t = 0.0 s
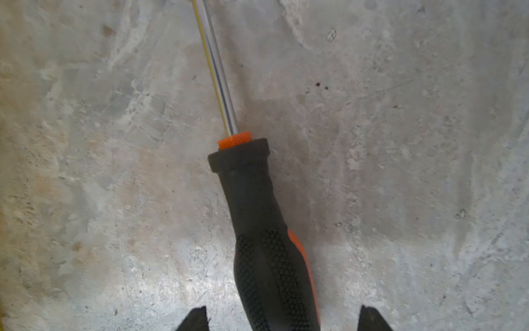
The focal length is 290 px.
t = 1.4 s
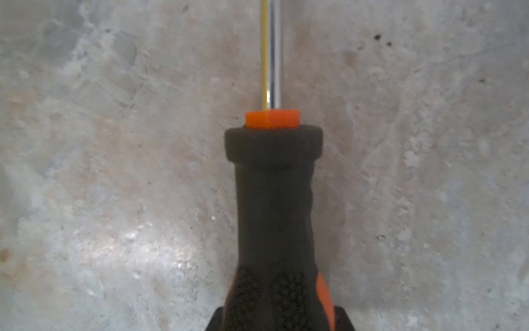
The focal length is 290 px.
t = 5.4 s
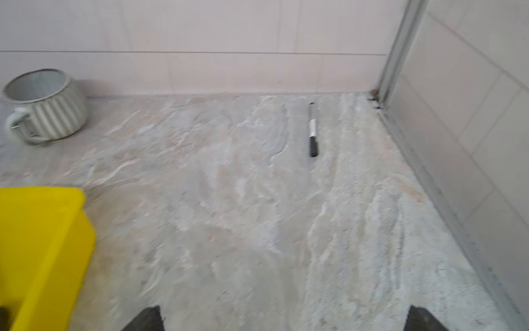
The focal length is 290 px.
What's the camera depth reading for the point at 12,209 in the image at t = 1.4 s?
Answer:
0.098 metres
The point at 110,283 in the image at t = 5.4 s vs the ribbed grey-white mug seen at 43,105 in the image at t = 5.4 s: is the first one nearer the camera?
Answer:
Yes
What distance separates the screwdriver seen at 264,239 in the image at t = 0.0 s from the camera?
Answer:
0.111 metres
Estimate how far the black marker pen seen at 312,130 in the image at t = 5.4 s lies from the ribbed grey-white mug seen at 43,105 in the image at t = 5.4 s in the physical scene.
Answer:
0.412 metres
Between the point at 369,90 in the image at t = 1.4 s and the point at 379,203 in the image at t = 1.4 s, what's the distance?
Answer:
0.035 metres
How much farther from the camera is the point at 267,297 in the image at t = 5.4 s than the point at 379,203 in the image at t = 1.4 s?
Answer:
0.233 metres
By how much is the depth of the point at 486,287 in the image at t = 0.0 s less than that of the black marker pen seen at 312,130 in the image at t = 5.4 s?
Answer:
0.377 metres
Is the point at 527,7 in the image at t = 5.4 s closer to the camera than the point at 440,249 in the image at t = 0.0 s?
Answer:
No
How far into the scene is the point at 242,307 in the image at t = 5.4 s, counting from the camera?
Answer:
0.320 metres
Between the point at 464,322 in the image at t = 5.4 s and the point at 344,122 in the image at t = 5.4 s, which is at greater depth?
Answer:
The point at 344,122 in the image at t = 5.4 s
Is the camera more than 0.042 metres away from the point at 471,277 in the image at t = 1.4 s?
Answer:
Yes
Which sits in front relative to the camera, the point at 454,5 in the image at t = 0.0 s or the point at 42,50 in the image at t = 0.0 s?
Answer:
The point at 454,5 in the image at t = 0.0 s
